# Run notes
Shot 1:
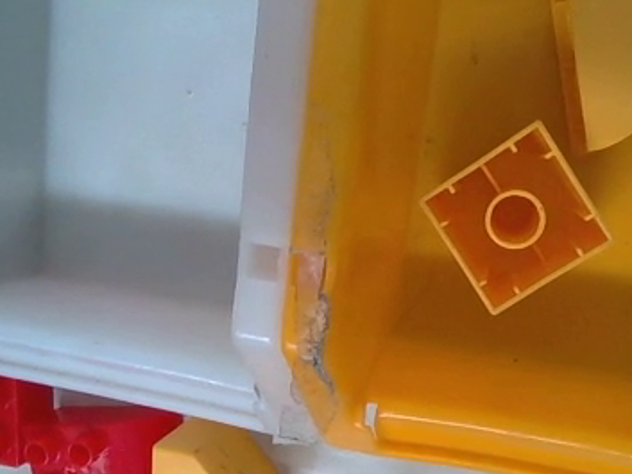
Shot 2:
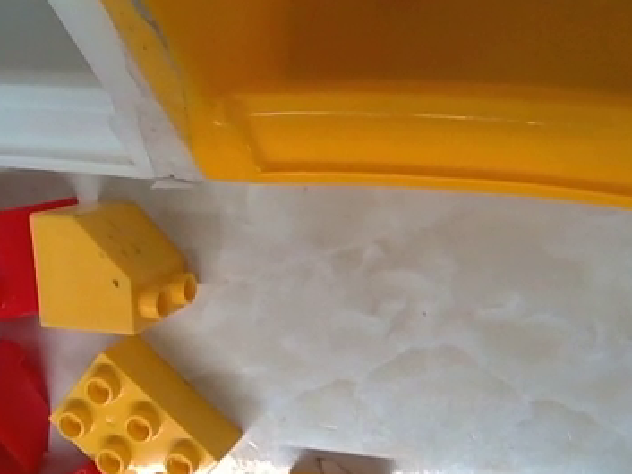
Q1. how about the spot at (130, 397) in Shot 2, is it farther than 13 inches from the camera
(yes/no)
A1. no

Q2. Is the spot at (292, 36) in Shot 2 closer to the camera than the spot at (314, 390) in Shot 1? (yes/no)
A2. no

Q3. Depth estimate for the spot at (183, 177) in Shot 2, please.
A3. 7.0 inches

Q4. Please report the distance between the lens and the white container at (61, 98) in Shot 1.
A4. 9.2 inches

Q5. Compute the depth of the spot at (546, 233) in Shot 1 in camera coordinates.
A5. 6.1 inches

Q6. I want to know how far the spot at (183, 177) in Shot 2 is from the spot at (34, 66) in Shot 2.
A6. 2.9 inches

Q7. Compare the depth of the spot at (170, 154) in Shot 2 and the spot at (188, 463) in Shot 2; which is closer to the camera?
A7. the spot at (170, 154) in Shot 2

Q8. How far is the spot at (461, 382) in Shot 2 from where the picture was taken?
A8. 7.8 inches

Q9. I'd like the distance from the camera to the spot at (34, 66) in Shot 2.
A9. 8.6 inches

